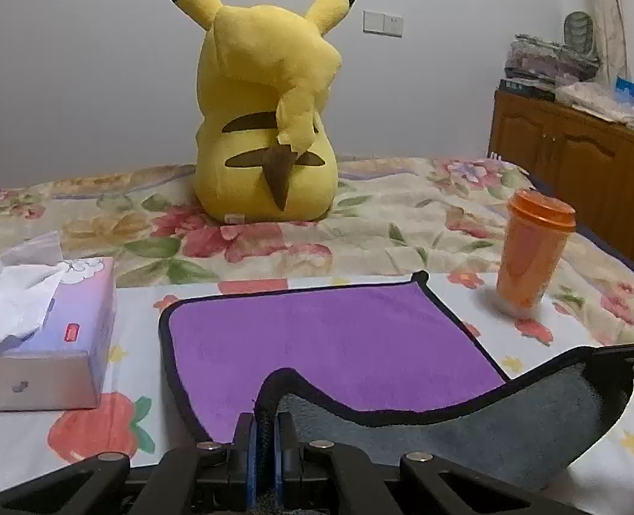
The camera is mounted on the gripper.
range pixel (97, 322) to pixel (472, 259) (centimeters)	51.4
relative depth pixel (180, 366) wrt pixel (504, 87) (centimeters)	-143.8
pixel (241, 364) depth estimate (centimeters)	34.8
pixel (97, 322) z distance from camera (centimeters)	30.2
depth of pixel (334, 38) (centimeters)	155.2
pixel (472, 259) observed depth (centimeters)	63.3
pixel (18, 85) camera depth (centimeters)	124.6
